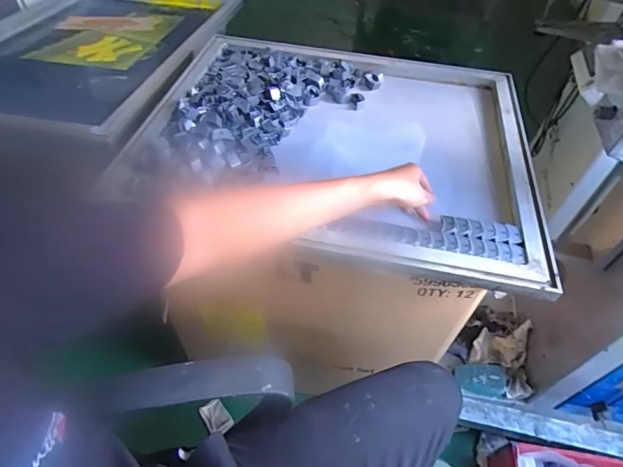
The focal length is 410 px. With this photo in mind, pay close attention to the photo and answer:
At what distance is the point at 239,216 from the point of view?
0.84 metres

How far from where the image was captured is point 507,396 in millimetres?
987

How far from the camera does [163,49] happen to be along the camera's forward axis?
1062 millimetres

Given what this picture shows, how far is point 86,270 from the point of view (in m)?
0.95

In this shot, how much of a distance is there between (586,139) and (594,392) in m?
0.75

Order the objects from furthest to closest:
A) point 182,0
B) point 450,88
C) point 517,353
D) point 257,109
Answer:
point 182,0
point 517,353
point 450,88
point 257,109

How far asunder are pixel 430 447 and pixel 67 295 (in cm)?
83.7

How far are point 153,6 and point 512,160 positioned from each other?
1.15 metres

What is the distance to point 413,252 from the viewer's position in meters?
0.58

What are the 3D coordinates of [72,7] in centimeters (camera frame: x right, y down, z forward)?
(-70.1, -66.2, 119.7)

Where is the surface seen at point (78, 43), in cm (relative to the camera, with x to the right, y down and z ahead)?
(-60.6, -49.3, 106.0)

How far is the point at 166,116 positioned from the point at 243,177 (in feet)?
0.68

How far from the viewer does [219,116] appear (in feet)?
2.48

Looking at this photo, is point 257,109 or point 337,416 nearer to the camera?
point 337,416

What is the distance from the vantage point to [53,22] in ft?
3.59

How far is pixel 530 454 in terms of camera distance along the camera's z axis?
935 mm

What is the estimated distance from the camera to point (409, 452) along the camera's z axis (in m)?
0.54

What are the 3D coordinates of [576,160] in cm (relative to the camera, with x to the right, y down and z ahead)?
(81.2, -22.6, 125.4)

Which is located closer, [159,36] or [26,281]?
[26,281]

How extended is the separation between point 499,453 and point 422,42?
218.6 centimetres

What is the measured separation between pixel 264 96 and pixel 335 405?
1.917ft

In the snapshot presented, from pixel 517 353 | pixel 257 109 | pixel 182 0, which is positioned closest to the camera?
pixel 257 109

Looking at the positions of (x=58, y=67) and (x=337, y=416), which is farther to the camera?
(x=58, y=67)
